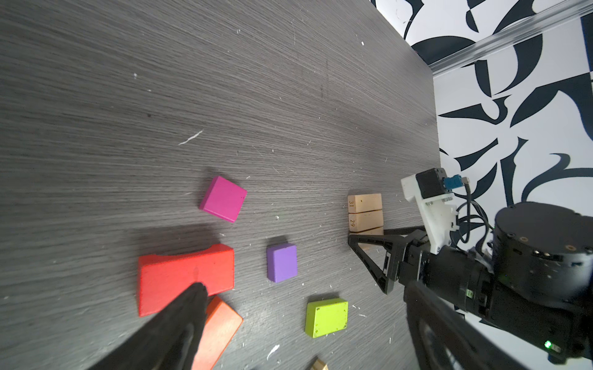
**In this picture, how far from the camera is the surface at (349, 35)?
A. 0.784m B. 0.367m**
B

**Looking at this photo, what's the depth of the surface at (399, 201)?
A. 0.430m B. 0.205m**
A

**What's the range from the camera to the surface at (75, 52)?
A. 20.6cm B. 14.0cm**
B

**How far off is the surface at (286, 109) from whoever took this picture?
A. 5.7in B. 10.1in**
B

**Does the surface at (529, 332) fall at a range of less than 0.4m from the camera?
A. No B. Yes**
B

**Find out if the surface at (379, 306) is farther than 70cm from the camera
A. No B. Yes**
A

